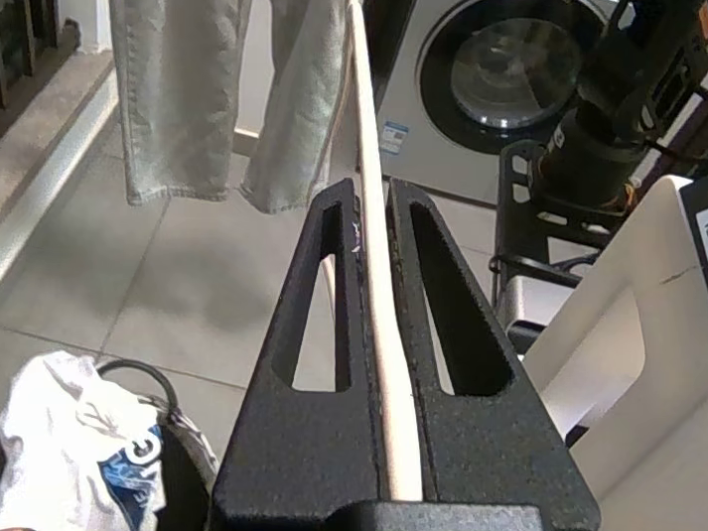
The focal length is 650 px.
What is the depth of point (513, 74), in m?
1.645
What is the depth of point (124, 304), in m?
1.453
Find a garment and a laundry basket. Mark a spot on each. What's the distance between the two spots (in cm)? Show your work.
Garment: at (79, 431), depth ≈ 90.1 cm
Laundry basket: at (190, 464), depth ≈ 94.9 cm
Offset across the image ≈ 15.8 cm
Depth offset = 94.9 - 90.1 = 4.8 cm
Straight-line distance = sqrt(offset across the image^2 + depth offset^2) = sqrt(15.8^2 + 4.8^2) = 16.5 cm
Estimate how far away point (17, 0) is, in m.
1.294
